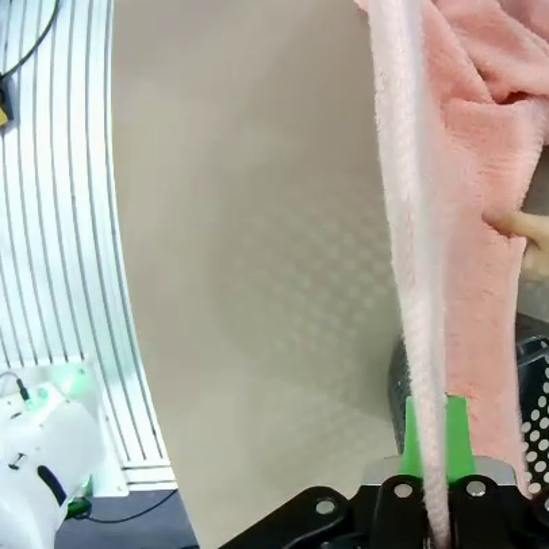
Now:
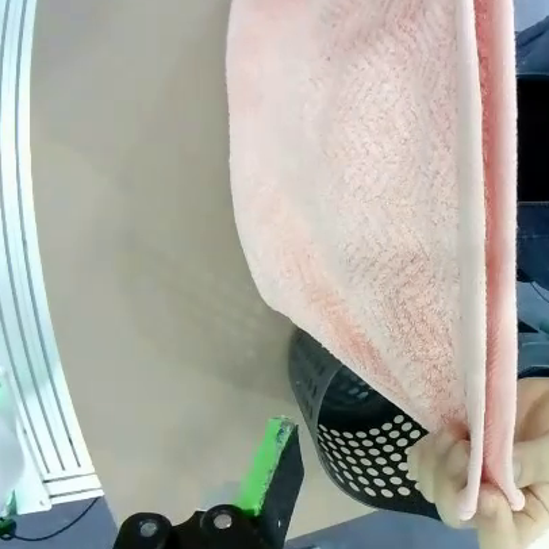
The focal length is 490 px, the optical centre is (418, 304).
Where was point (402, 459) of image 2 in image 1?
hidden
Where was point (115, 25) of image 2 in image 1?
[202, 5]
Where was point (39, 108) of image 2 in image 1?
[121, 95]
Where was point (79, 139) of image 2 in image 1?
[164, 128]
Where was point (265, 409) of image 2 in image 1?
[360, 423]
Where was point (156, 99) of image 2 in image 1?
[250, 85]
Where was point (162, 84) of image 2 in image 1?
[257, 69]
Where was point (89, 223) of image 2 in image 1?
[176, 218]
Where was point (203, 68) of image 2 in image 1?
[302, 52]
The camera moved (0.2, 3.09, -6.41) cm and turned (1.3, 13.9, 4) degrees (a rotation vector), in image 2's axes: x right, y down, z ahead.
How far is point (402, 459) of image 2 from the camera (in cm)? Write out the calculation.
In image 1: hidden, so can't triangulate
Depth ≈ 61.1 cm
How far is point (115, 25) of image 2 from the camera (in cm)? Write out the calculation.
In image 1: (202, 5)
Lens distortion: too large to triangulate
Depth ≈ 41.9 cm
